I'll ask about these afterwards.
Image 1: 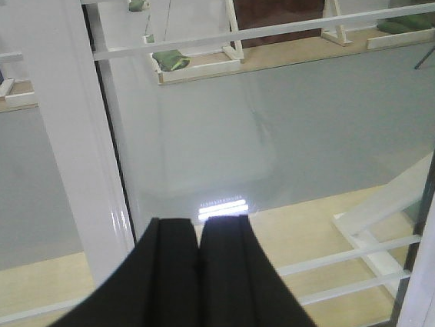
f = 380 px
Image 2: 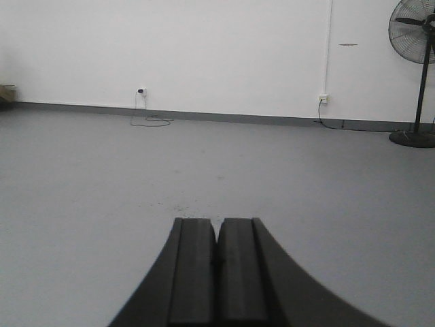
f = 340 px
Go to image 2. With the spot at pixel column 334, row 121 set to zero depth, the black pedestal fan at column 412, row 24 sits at -61 centimeters.
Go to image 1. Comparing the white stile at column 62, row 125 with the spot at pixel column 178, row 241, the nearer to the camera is the spot at pixel column 178, row 241.
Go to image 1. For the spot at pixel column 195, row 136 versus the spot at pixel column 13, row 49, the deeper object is the spot at pixel column 195, row 136.
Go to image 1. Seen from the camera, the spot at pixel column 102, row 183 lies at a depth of 55 centimeters.
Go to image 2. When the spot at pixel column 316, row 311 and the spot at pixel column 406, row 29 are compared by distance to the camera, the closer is the spot at pixel column 316, row 311.
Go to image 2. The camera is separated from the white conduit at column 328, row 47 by 318 centimeters.
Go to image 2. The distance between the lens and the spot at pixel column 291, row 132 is 332 centimeters.
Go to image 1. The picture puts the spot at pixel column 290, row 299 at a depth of 8 centimeters.
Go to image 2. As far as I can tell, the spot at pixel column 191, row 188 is 225 centimeters from the camera.
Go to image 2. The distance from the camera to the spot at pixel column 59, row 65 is 426 centimeters.
